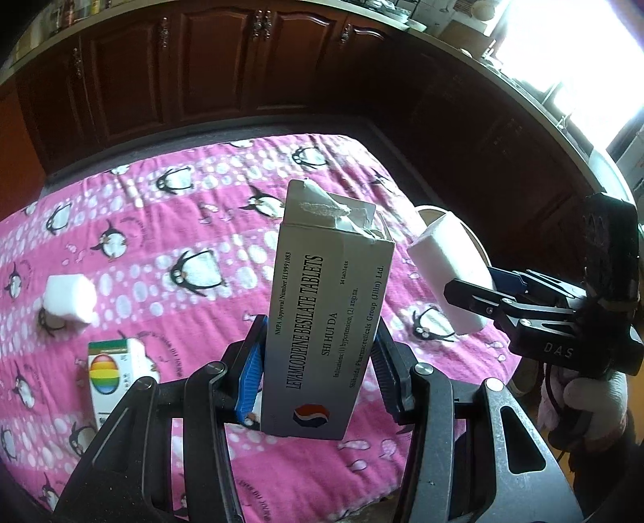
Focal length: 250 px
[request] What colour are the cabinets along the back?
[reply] The cabinets are dark reddish brown.
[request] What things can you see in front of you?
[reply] I can see a carton in my gripper, a smaller box, a white block-like item, a patterned pink cloth, wooden cabinets and another gripper holding something white.
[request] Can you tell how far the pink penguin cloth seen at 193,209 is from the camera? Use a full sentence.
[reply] Seen from the camera, the pink penguin cloth seen at 193,209 lies at a depth of 0.255 m.
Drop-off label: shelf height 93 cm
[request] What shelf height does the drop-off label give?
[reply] 93 cm
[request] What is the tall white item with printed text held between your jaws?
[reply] A medicine carton
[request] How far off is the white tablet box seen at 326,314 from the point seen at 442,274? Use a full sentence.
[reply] The direct distance between the point seen at 442,274 and the white tablet box seen at 326,314 works out to 0.108 m.
